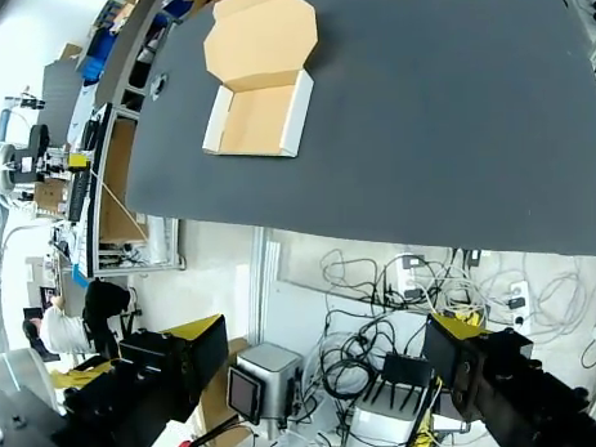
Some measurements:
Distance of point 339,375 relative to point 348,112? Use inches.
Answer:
40.9
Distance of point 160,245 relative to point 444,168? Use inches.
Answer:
67.2
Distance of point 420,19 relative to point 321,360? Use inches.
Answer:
47.1
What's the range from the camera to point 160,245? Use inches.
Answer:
63.3
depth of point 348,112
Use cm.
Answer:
38.8
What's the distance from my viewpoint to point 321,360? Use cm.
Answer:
106.6
